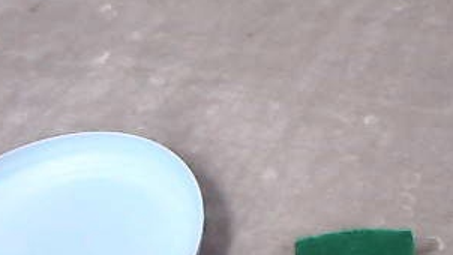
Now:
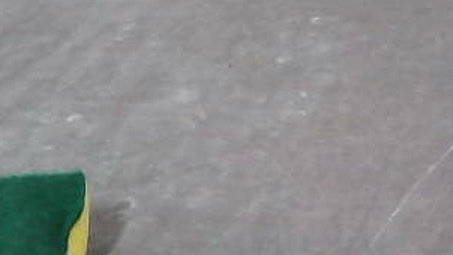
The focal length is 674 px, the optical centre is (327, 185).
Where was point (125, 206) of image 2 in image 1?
[434, 247]
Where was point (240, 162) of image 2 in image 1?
out of view
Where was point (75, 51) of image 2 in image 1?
[357, 24]
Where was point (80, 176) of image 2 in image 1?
[408, 235]
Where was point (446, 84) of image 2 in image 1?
out of view
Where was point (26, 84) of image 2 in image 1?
[318, 67]
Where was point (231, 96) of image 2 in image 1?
out of view
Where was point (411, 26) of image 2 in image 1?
out of view
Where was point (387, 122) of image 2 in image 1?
out of view
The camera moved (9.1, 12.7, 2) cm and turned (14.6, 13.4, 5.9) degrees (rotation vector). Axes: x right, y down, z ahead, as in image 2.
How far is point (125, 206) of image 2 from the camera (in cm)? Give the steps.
Match in image 1: (434, 247)
Lens distortion: small
With the camera's turn undone = (434, 247) rotated by (-14.6, -13.4, -5.9) degrees = (292, 423)
Disparity in y = 423 - 206 = 217 px
Pixels from centre = 423 - 185 = 238 px
Depth = (focal length * move down - pixels from centre * move ahead) / disparity = (674 * 12.7 - 238 * 2) / 217 = (8559.8 - 476) / 217 = 8083.8 / 217 = 37.3 cm
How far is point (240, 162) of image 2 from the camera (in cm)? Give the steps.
Match in image 1: out of view, so can't triangulate
Estimated depth: about 40.6 cm
